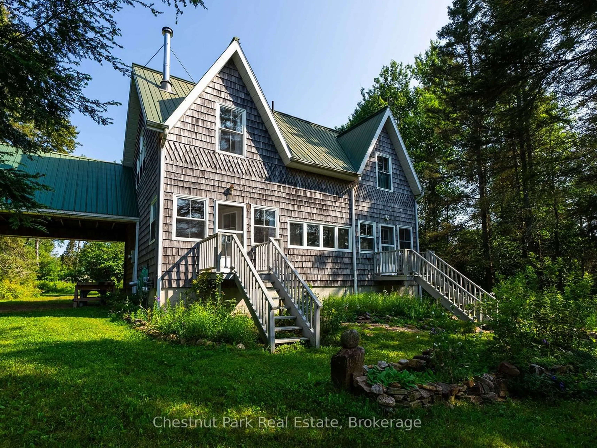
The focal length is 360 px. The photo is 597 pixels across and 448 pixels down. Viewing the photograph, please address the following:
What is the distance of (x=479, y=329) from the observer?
31.7ft

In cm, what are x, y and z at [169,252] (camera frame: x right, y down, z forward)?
(-357, 78, 990)

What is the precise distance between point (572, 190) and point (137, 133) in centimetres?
1499

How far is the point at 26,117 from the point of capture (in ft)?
15.7

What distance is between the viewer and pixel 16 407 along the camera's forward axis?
149 inches

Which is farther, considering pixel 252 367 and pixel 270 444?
pixel 252 367

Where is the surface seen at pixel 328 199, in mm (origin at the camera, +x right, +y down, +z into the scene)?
(1143, -913, 13857)

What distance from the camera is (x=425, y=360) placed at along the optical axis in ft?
17.2

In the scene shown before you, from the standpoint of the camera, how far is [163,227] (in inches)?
387

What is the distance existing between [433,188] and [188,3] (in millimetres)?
23992

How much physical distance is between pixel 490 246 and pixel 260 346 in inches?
604

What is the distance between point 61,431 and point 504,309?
625cm

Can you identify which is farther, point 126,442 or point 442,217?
point 442,217

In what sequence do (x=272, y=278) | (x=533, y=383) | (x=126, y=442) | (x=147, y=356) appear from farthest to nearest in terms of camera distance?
(x=272, y=278), (x=147, y=356), (x=533, y=383), (x=126, y=442)

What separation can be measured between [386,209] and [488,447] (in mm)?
12612

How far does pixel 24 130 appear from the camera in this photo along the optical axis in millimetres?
21020

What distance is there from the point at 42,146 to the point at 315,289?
30.7 ft

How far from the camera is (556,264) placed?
23.5ft

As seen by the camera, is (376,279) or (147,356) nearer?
(147,356)

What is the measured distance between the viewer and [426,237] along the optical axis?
21.9 meters

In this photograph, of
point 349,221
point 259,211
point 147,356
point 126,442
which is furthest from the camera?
point 349,221

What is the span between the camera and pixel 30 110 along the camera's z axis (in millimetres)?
4643

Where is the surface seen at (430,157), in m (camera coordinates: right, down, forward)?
(8.17, -4.08, 22.67)
